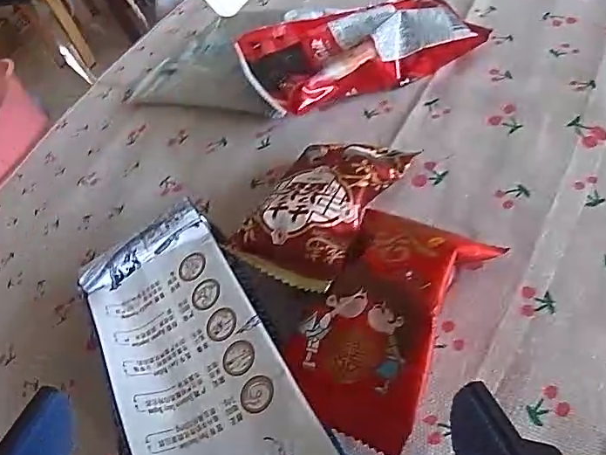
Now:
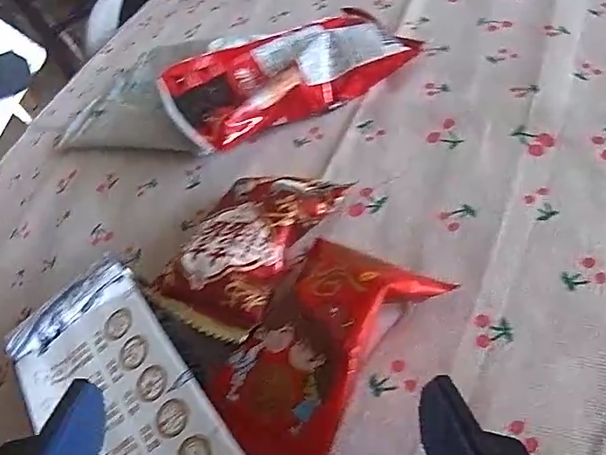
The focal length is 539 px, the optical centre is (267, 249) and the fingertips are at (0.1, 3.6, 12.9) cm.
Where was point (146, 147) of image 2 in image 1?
[219, 107]
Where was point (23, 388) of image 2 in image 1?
[95, 319]
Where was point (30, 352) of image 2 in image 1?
[103, 287]
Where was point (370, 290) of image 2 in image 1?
[441, 254]
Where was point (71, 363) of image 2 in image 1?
[143, 300]
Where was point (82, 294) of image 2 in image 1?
[158, 236]
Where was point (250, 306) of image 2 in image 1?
[332, 259]
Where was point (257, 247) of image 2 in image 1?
[336, 205]
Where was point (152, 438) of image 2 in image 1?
[218, 375]
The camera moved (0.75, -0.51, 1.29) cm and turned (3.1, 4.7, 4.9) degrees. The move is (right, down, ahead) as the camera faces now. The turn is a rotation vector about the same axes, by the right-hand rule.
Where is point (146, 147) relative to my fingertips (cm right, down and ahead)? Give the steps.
In image 1: (219, 107)
Lens distortion: too large to triangulate
Estimated depth ≈ 27.5 cm
Right of the camera ≈ -6.3 cm
Down from the camera ≈ -5.4 cm
Offset = (right, down, depth) − fingertips = (-6.3, -5.4, 27.5) − (0.1, 3.6, 12.9) = (-6.4, -9.0, 14.6) cm
Is that point where the fingertips would close? no
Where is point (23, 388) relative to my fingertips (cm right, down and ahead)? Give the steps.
In image 1: (95, 319)
Lens distortion: too large to triangulate
Estimated depth ≈ 16.7 cm
Right of the camera ≈ -8.3 cm
Down from the camera ≈ 4.8 cm
Offset = (right, down, depth) − fingertips = (-8.3, 4.8, 16.7) − (0.1, 3.6, 12.9) = (-8.4, 1.2, 3.8) cm
Is that point where the fingertips would close? no
